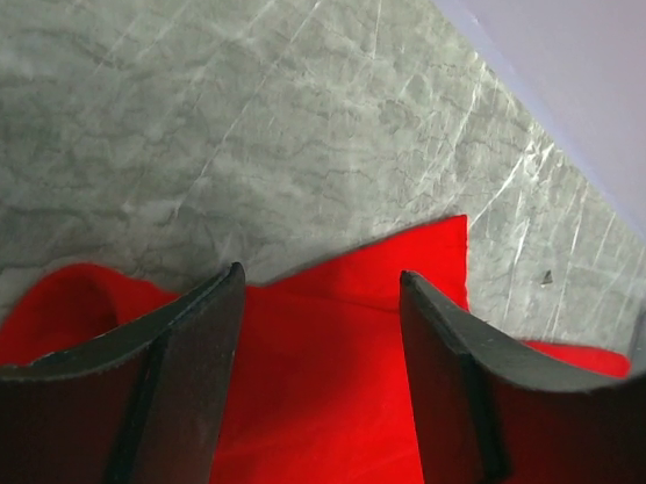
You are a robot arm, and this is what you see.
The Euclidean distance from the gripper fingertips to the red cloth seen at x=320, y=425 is 6.6 cm.
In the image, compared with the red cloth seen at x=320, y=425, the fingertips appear higher.
